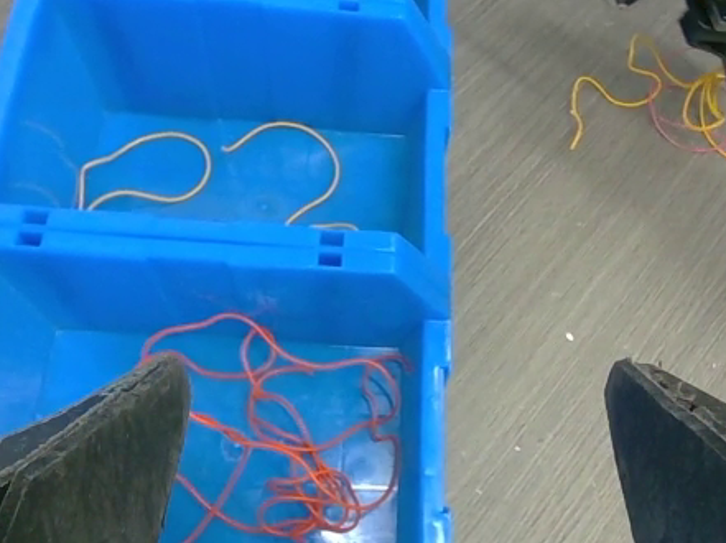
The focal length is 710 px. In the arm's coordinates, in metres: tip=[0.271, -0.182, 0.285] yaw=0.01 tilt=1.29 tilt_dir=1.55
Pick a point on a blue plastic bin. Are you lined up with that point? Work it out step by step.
Blue plastic bin: at (132, 56)
Spot straight below the gripper: (360, 515)
Offset right in the picture ≈ -0.146 m
Offset up in the picture ≈ 0.252 m
Picture right, in the arm's axes = (cos(yaw), sin(yaw)) = (cos(0.01), sin(0.01)) = (1.000, 0.010)
Picture up, in the arm's axes = (-sin(yaw), cos(yaw)) = (-0.010, 1.000)
Move = offset right × picture right + offset up × picture up = -0.146 × (1.000, 0.010) + 0.252 × (-0.010, 1.000) = (-0.149, 0.251) m
Target = tip + move = (0.271, -0.182) + (-0.149, 0.251) = (0.122, 0.069) m
Distance to move = √((-0.149)² + 0.251²) = 0.292 m
Lined up (within 0.02 m)? 0.292 ≥ 0.02, so no
